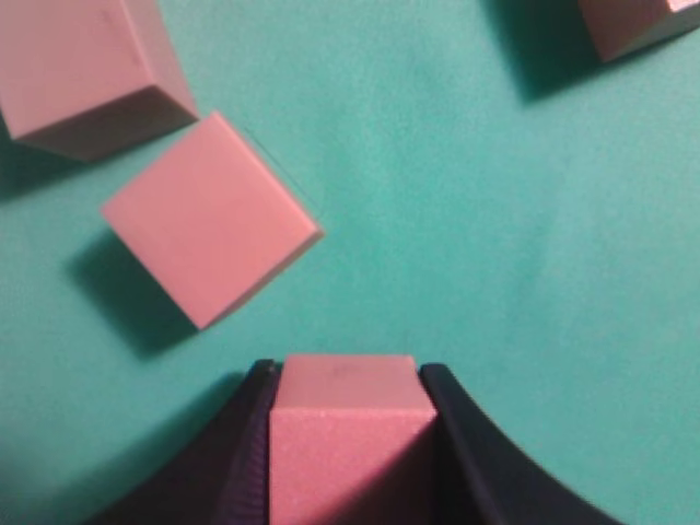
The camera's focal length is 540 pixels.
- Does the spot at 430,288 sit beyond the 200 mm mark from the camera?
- No.
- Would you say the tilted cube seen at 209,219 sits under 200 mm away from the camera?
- Yes.
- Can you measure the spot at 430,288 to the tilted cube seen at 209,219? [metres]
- Roughly 0.057 m in a straight line.
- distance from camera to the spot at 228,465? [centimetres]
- Its depth is about 7.7 cm.
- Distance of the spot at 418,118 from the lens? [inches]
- I'd say 5.2 in.
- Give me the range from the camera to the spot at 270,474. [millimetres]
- Roughly 88 mm from the viewpoint.
